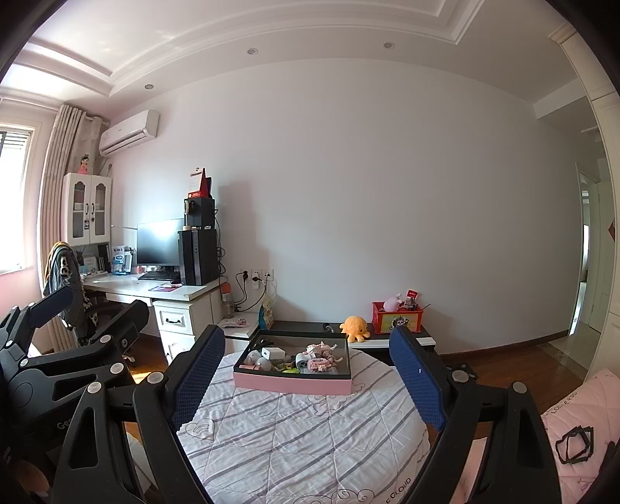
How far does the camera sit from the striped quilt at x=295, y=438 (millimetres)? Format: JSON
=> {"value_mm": 359}
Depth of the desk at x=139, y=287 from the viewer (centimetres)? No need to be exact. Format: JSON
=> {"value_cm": 140}
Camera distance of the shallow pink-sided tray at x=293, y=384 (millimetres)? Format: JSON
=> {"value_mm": 501}
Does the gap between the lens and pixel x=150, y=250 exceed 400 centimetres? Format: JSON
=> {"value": false}
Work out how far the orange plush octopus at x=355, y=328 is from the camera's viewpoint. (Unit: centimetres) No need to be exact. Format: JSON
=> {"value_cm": 142}
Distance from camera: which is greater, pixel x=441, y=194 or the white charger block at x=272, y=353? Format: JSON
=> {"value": "pixel x=441, y=194"}
